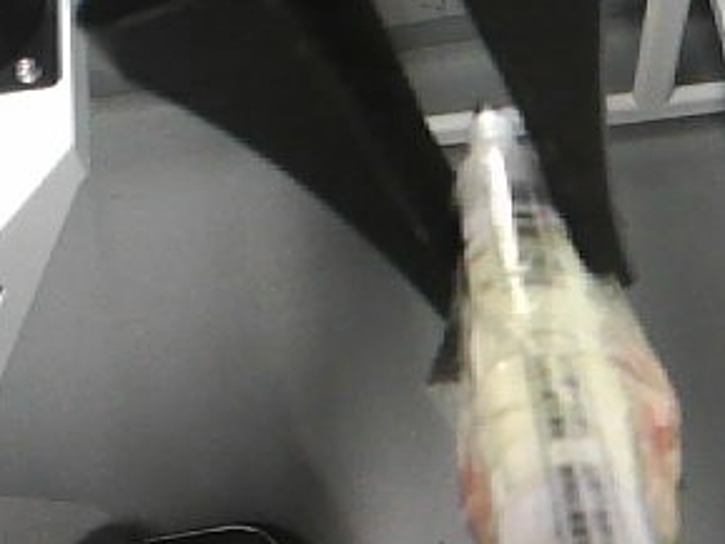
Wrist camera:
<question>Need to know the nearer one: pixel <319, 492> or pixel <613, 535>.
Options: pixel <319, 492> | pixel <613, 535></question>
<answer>pixel <613, 535></answer>
